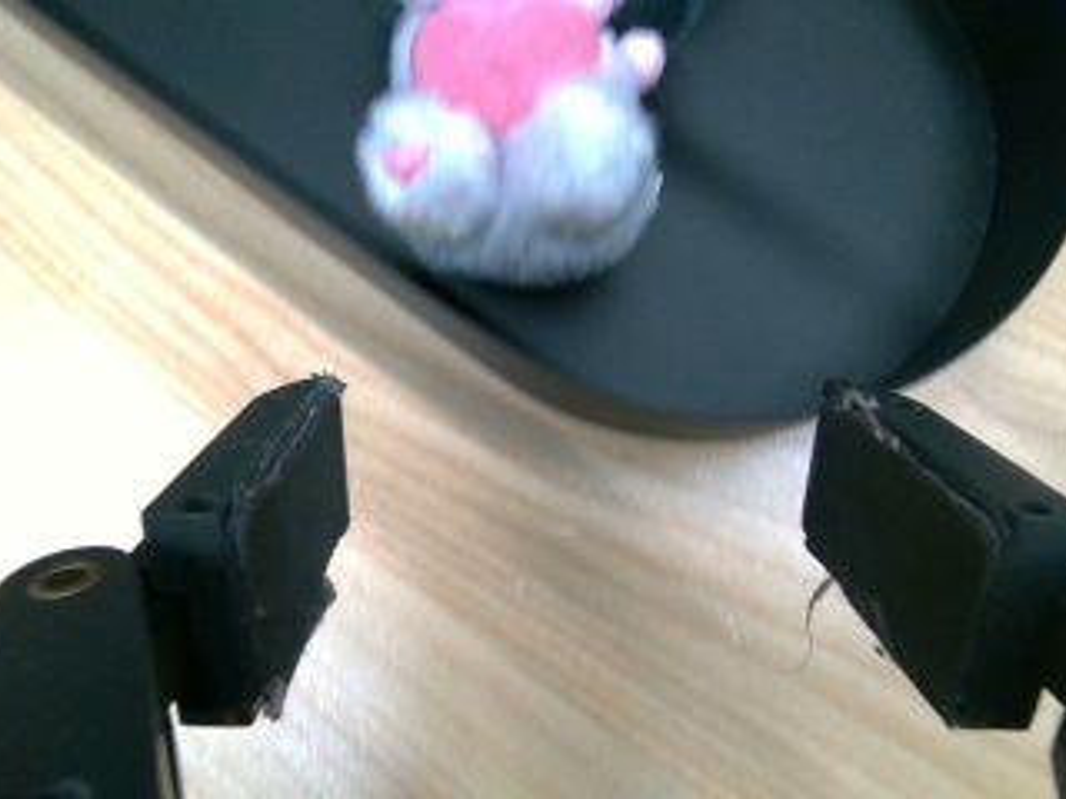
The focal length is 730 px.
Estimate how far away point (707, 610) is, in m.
0.155
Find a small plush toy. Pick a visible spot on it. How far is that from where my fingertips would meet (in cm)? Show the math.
Where the fingertips would meet: pixel (575, 441), depth ≈ 11.2 cm
Small plush toy: pixel (508, 141), depth ≈ 11.8 cm
Ahead = object depth − fingertip depth = 11.8 − 11.2 = 0.6 cm
Right of the fingertips ≈ -1.1 cm
Down from the fingertips ≈ -4.9 cm
Distance = √(ahead² + right² + down²) = √(0.6² + (-1.1)² + (-4.9)²) = 5.1 cm
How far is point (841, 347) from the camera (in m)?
0.164
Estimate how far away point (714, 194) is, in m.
0.171
